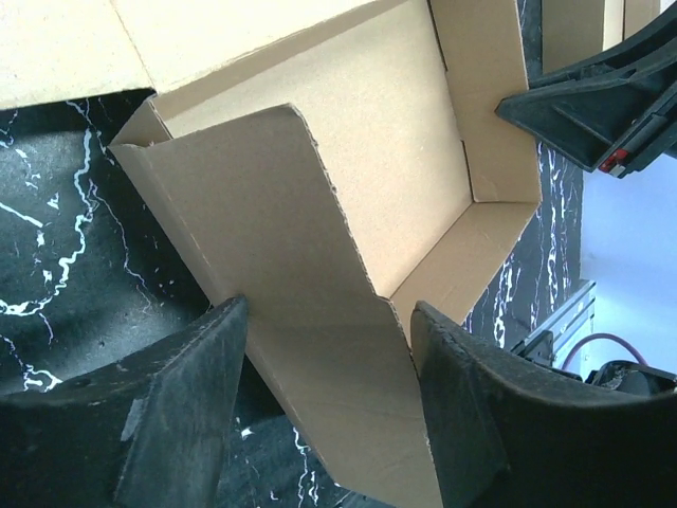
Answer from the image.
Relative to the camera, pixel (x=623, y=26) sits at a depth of 17.6 inches.
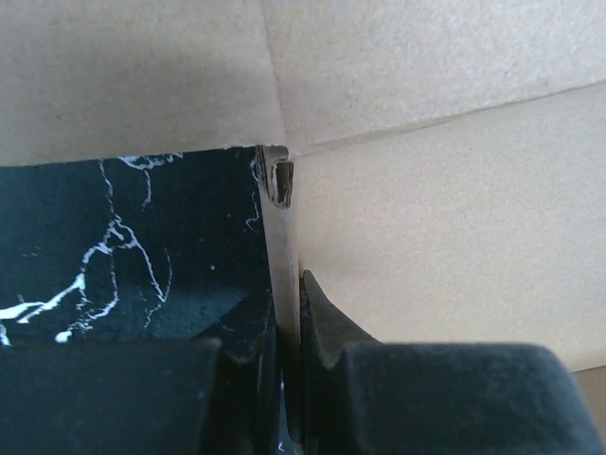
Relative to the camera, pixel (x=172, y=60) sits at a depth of 4.0 inches.
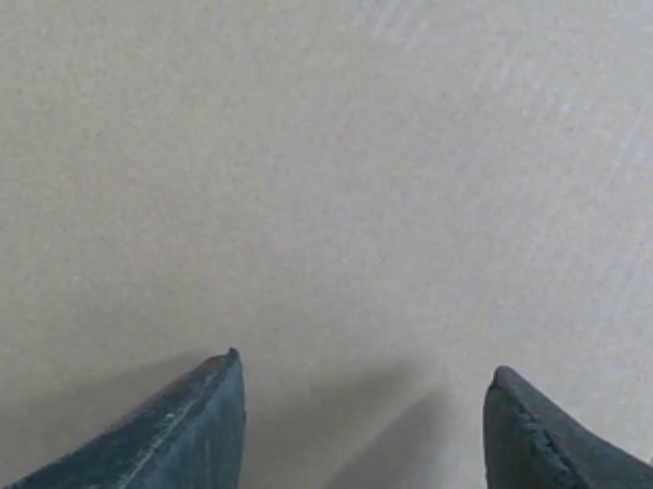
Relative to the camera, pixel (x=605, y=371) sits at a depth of 7.2 inches.
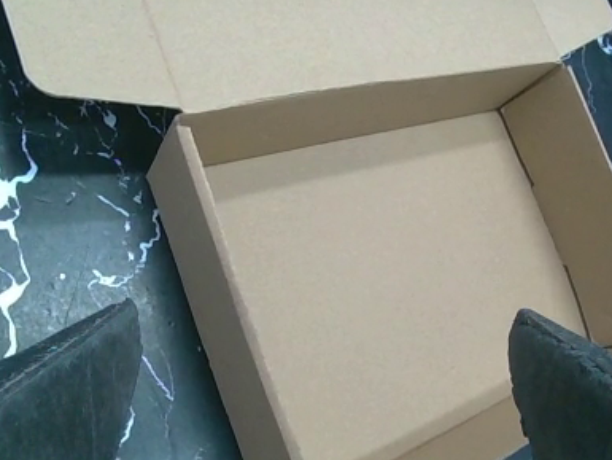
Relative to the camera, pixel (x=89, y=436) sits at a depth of 4.7 inches.
